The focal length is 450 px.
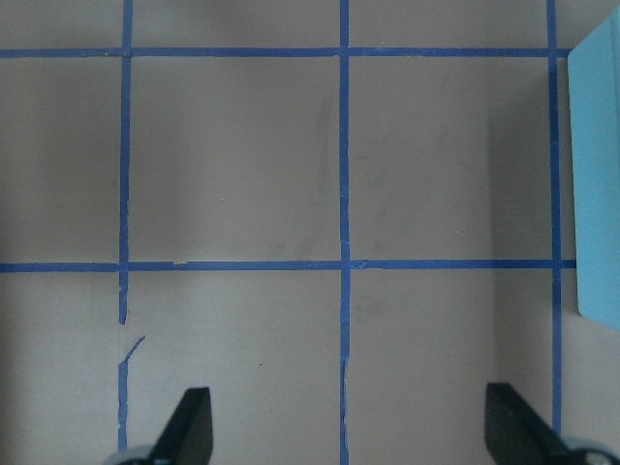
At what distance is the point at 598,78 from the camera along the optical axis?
0.454 m

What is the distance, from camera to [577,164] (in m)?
0.497

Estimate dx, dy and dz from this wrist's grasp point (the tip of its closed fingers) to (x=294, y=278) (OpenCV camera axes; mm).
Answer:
(-32, -6, 344)

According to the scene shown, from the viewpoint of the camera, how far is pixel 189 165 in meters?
0.504

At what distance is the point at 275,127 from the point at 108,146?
188 millimetres

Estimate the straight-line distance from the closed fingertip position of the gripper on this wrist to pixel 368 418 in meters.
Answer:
0.377

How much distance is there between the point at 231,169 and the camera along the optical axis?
50.5 centimetres

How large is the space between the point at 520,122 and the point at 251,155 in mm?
306

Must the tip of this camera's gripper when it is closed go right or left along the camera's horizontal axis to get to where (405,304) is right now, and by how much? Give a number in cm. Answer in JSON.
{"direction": "right", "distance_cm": 9.3}

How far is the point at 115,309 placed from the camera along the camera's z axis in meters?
0.501

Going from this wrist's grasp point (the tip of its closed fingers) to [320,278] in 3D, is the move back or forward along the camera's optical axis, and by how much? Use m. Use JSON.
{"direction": "forward", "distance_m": 0.344}

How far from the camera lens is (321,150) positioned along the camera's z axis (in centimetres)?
50.6

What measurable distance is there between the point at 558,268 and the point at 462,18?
30.3 centimetres

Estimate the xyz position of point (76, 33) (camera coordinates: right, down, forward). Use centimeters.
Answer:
(-26.5, -22.4, 50.4)

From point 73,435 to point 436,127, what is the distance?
532 millimetres

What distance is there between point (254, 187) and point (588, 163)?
35.9 centimetres

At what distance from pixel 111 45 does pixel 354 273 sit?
37.4 cm

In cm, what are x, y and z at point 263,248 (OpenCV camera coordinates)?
(-5.4, 1.8, 50.4)

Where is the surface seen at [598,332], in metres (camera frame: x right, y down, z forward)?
(0.324, 0.113, 0.507)

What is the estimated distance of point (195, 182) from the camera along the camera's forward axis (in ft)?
1.653

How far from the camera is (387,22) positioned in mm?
509

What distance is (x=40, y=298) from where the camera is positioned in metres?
0.500
